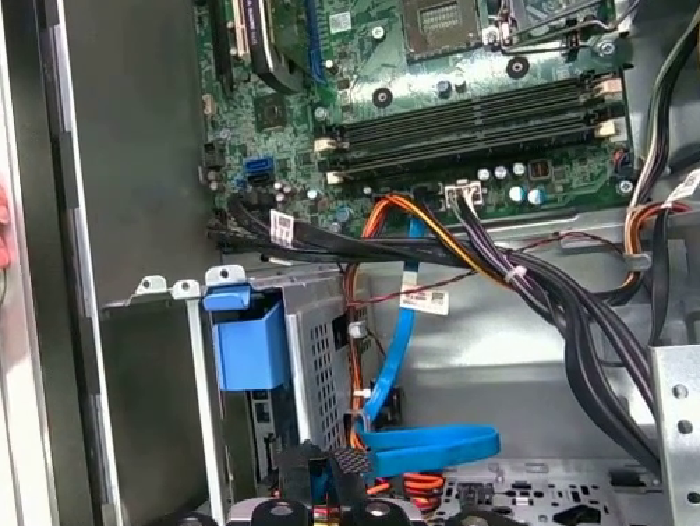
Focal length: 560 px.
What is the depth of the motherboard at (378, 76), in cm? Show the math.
Real size: about 24.7 cm
Endpoints: (201, 76), (621, 76)
Size in pixels = 621 - 201 = 420 px
Distance from the camera = focal length * real size / size in pixels = 560 * 24.7 / 420 = 32.9 cm
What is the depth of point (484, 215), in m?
0.310
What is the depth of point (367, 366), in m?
0.295
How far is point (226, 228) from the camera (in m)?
0.348
